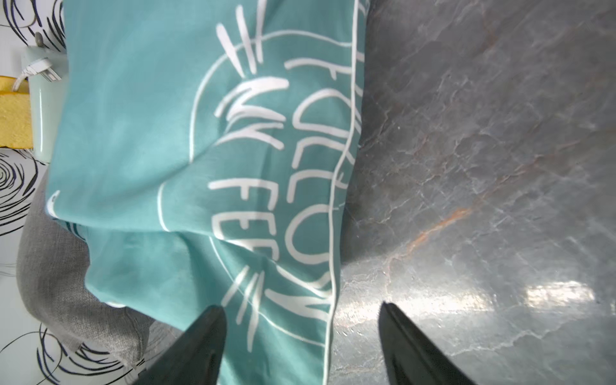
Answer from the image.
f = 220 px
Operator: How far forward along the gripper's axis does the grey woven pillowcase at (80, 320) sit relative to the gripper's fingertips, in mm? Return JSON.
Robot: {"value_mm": 112}
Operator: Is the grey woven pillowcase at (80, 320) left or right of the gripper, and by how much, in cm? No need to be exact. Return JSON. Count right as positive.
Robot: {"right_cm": -28}
